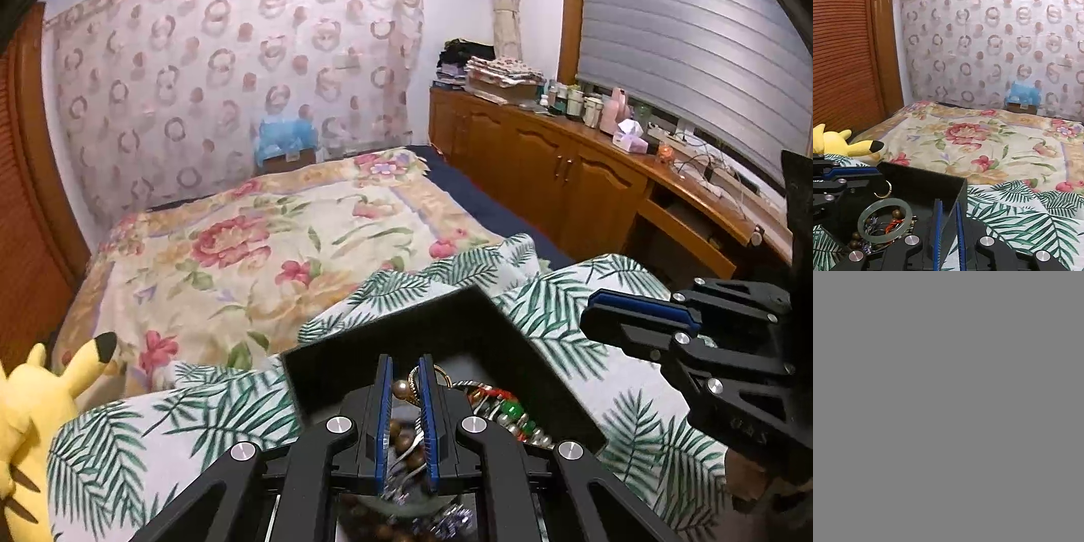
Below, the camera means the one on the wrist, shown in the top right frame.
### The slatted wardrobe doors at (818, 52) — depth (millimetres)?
752 mm

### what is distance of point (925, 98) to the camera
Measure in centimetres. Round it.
230 cm

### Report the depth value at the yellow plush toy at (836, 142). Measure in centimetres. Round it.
65 cm

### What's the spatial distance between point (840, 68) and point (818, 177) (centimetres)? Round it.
107 cm

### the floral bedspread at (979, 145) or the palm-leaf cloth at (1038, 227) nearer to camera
the palm-leaf cloth

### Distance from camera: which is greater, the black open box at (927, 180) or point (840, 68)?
point (840, 68)

